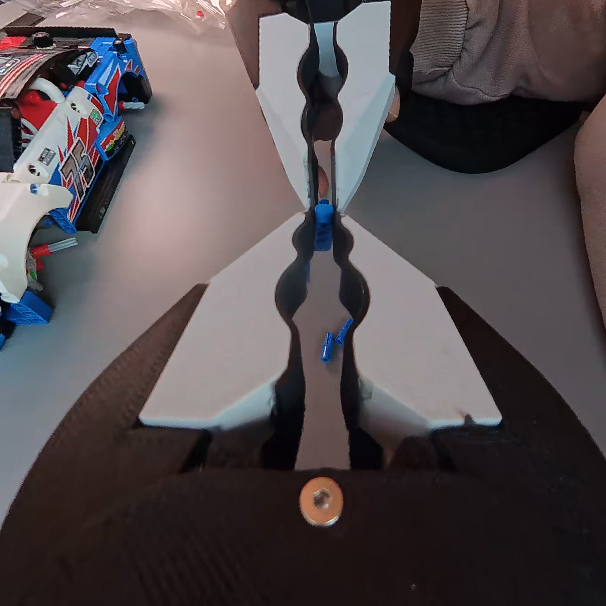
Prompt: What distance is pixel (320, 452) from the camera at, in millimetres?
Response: 177 millimetres

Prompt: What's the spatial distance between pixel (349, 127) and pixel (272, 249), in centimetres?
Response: 7.5 centimetres

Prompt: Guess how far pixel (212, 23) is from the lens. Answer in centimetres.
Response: 35.8 centimetres

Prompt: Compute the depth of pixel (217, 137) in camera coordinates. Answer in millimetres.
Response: 291 millimetres

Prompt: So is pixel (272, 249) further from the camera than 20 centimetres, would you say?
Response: no

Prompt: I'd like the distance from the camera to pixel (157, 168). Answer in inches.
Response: 10.8 inches

